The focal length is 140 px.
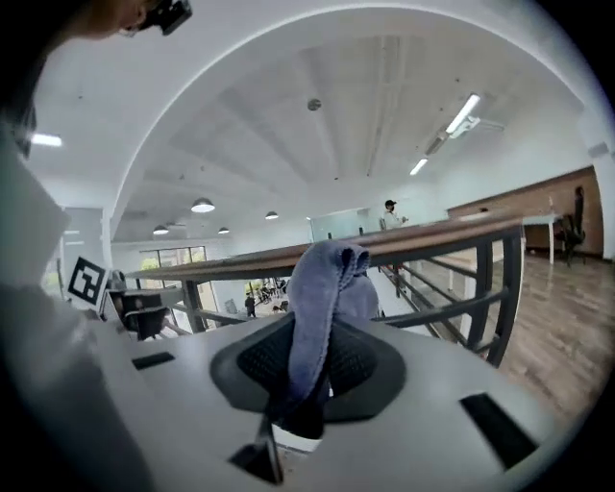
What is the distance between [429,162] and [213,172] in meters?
8.15

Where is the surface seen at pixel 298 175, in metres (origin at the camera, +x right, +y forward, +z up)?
(-0.388, 5.447, 2.673)

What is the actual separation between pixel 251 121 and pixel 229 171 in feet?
6.81

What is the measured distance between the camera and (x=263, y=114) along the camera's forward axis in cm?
238.4

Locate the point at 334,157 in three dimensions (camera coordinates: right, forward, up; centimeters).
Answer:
(90.2, 446.4, 289.9)

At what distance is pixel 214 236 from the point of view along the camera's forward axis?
26.021 feet

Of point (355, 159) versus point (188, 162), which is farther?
point (355, 159)

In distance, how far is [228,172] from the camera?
4.09 metres

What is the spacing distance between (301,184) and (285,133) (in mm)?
3362

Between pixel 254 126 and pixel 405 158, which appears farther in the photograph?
pixel 405 158

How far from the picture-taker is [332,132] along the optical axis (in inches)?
127.08

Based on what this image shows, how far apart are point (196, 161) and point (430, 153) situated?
250.30 inches

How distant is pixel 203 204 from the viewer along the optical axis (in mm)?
2730

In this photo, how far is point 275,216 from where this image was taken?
572.9 cm

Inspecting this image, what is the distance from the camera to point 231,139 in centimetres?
284.4

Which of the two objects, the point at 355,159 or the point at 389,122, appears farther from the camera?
the point at 355,159

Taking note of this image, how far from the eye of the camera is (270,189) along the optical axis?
6.23 meters

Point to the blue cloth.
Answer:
(321,299)
